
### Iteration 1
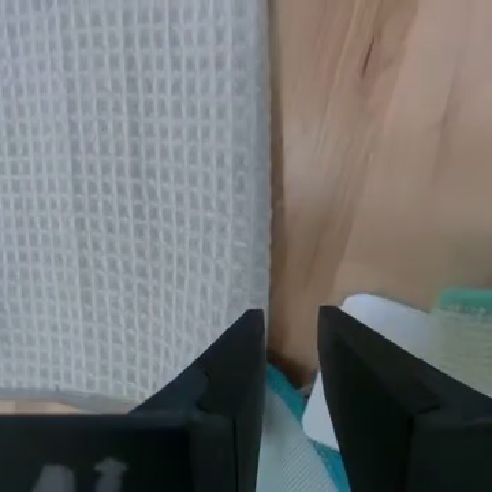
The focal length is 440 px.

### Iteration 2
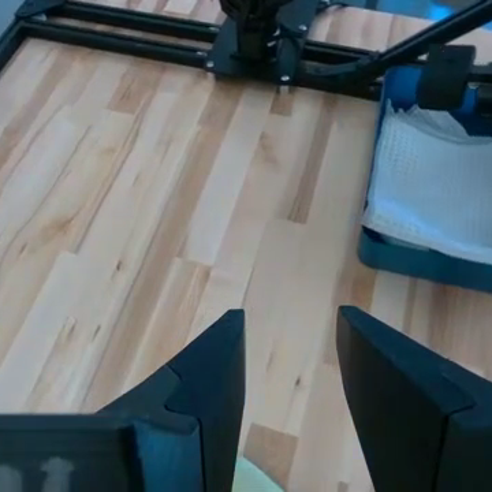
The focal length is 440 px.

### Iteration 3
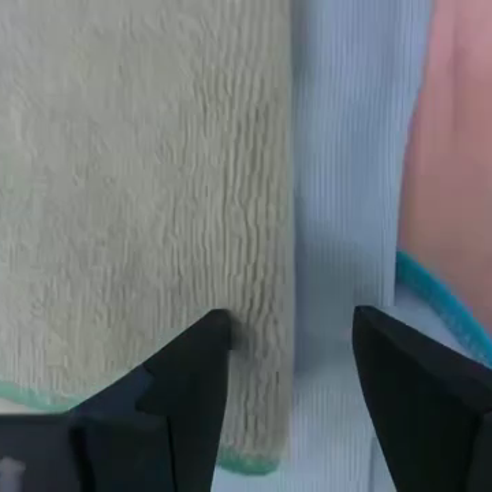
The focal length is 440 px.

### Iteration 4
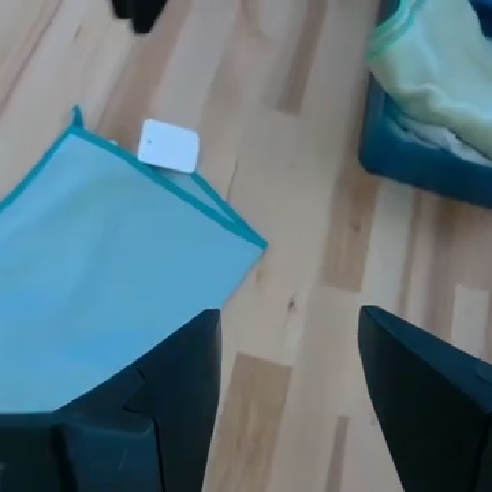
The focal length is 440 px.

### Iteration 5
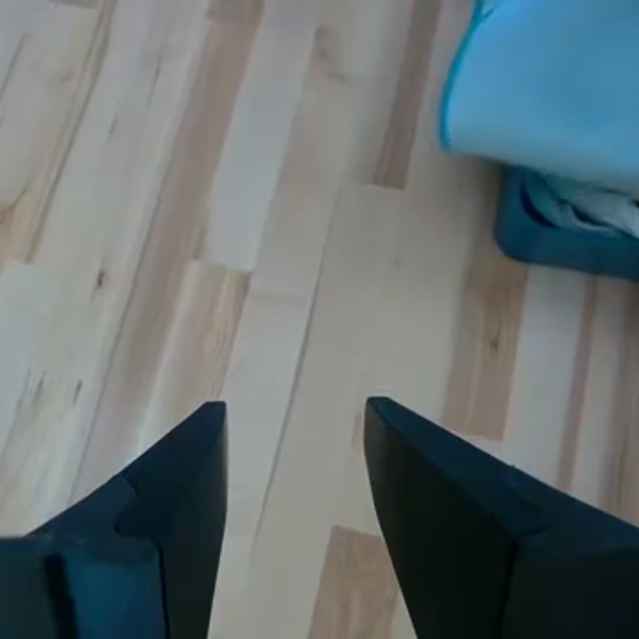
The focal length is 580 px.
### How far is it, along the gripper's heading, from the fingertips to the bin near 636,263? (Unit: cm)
23.5 centimetres

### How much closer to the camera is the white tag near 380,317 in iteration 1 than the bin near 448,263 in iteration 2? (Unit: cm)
29.2 centimetres

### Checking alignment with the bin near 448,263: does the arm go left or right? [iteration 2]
right

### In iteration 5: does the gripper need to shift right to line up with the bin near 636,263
yes

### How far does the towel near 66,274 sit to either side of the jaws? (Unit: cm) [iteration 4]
15.0 centimetres left

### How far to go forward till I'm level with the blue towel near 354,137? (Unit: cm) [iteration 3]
2.1 centimetres

